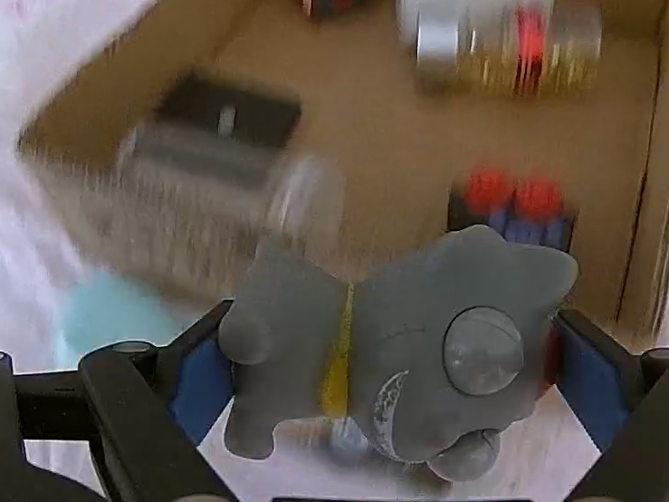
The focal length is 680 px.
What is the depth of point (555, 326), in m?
0.12
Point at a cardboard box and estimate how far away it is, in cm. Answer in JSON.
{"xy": [613, 147], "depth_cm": 32.5}
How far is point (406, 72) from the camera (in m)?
0.36
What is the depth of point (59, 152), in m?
0.27
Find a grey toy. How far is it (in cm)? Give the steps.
Position in the image: (432, 352)
Edges: (220, 325), (545, 361)
Apparent size = √((545 − 220)² + (361 − 325)²) = 327 px
True size ≈ 6.0 cm
Depth = focal length × true size / apparent size = 680 × 6.0 / 327 = 12.5 cm
